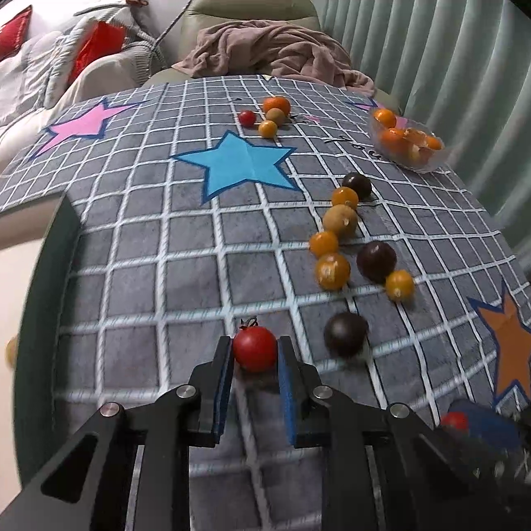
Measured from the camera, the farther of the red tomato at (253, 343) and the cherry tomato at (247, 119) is the cherry tomato.
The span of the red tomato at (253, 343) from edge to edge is 2 centimeters.
